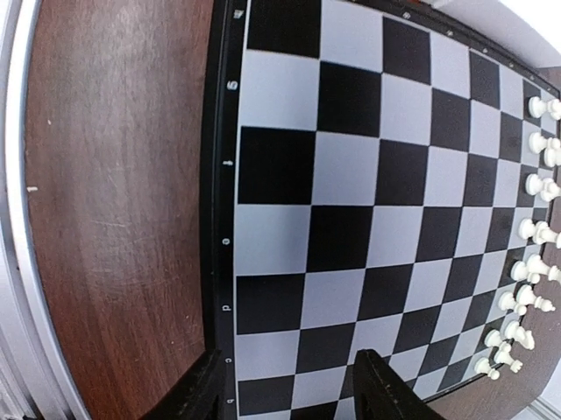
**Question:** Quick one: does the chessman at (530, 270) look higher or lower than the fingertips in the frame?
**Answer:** Higher

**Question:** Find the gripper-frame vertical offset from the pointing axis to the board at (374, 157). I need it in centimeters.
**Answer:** Up by 5.5 cm

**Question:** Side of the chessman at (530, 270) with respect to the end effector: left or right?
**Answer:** Right

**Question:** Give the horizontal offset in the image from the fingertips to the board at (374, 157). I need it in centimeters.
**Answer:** Right by 3.9 cm

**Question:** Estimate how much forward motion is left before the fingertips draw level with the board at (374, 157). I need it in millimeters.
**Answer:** About 67 mm

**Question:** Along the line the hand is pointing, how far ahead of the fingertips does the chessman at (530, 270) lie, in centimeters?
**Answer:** About 8.7 cm

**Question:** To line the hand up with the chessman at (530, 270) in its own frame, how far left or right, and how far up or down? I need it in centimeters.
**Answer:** Right by 20.3 cm, then down by 3.5 cm

